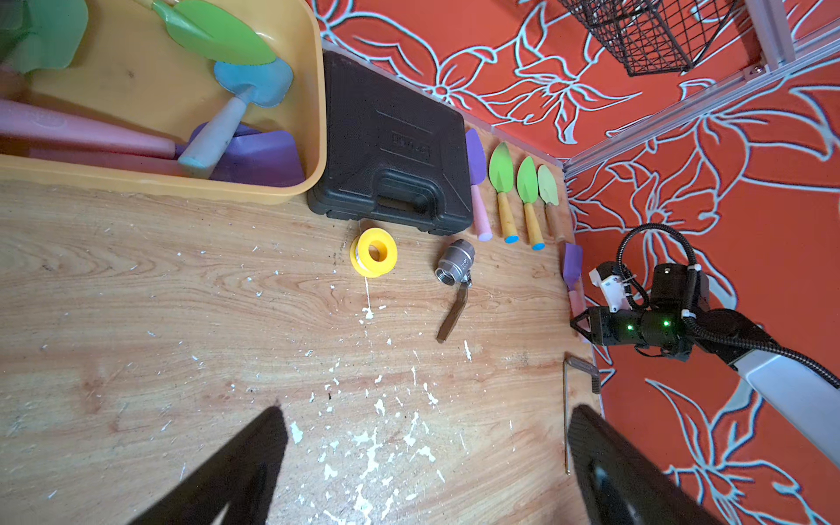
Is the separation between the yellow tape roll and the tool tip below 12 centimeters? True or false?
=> False
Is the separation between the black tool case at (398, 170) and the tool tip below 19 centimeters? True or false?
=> False
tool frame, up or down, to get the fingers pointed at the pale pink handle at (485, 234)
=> Down
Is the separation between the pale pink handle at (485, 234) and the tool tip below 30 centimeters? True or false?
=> False
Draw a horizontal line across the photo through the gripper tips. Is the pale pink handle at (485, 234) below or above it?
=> Above
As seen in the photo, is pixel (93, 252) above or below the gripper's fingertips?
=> Above
